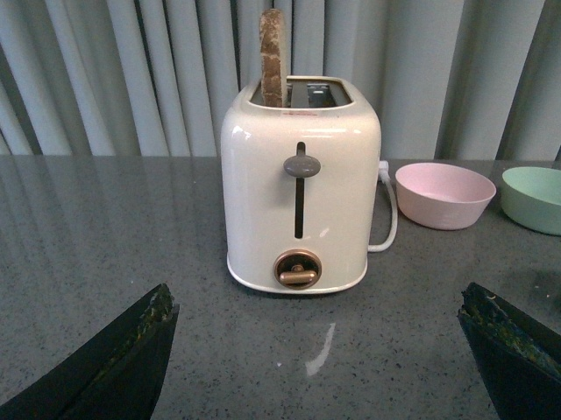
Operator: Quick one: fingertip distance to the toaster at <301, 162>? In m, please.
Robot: 0.131 m
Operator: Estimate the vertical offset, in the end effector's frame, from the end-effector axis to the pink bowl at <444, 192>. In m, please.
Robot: down: 0.144 m
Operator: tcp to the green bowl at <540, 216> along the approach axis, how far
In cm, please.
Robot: 26.8 cm
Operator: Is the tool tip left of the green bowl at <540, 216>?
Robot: yes
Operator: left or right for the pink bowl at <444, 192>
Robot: right
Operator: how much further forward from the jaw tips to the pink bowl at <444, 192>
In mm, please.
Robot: 356 mm
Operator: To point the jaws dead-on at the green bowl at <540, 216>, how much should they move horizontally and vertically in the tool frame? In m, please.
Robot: right: 0.292 m and down: 0.132 m
